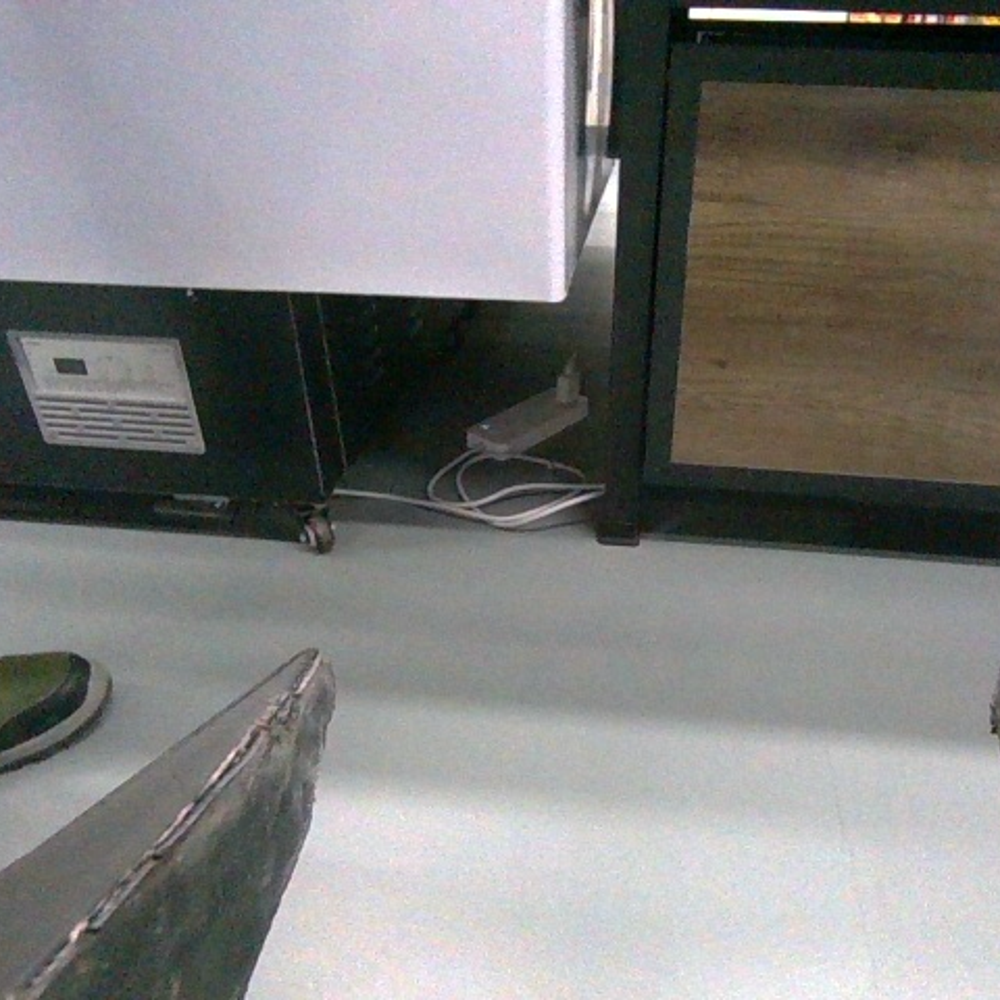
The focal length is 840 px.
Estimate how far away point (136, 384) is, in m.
0.920
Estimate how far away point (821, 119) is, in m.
0.754
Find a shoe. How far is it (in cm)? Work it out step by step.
Pixel: (7, 707)
Endpoints: (10, 654), (21, 764)
Span in pixels = √((21 − 10)² + (764 − 654)²) = 111 px
Physical span ≈ 10.1 cm
Depth = focal length × physical span / span in pixels = 840 × 10.1 / 111 = 76.4 cm
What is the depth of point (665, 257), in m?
0.814
